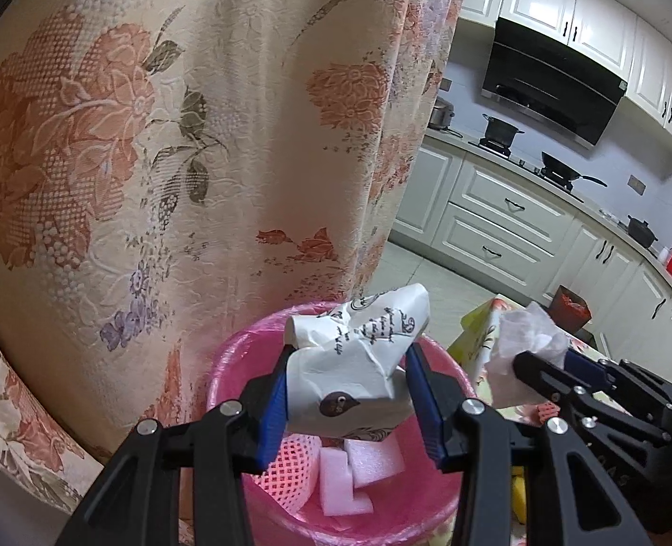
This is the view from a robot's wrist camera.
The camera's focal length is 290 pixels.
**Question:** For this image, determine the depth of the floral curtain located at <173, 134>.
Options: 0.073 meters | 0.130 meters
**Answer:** 0.130 meters

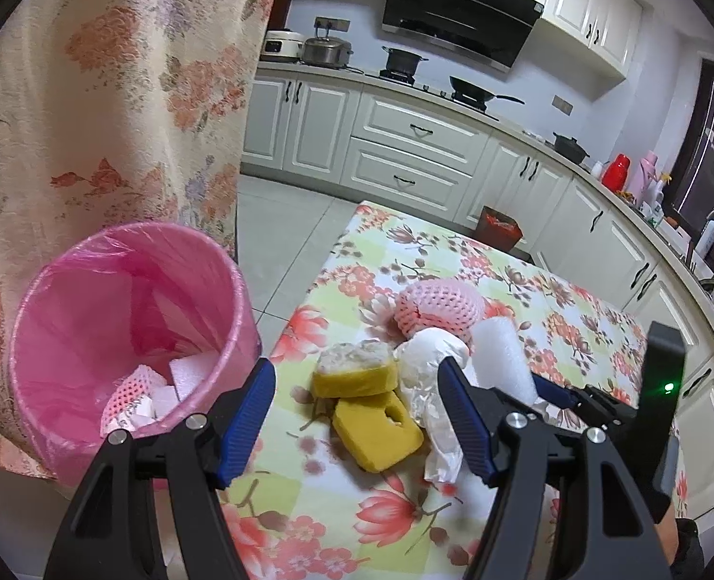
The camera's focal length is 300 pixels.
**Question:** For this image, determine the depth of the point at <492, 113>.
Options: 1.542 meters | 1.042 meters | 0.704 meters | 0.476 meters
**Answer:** 1.542 meters

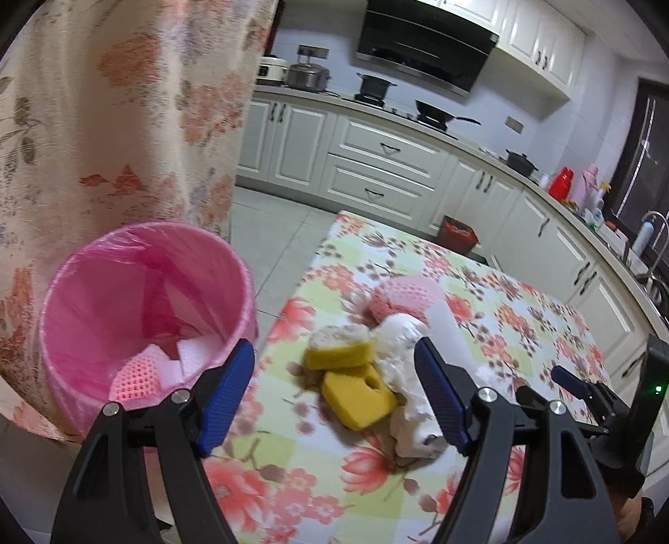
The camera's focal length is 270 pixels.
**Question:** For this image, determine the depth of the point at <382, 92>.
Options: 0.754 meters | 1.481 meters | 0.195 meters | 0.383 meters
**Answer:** 1.481 meters

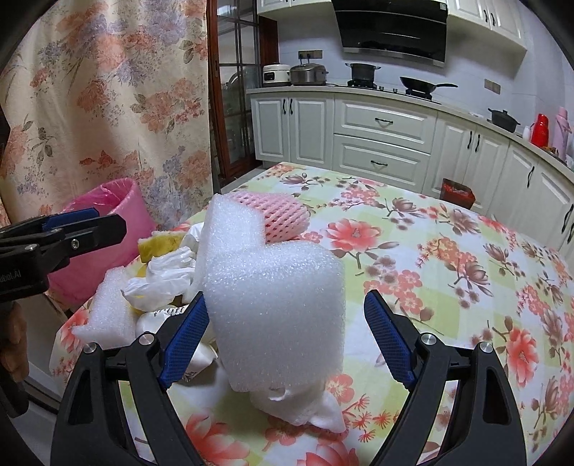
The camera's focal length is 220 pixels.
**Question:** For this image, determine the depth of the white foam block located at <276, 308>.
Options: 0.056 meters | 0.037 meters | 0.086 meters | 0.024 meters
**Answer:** 0.086 meters

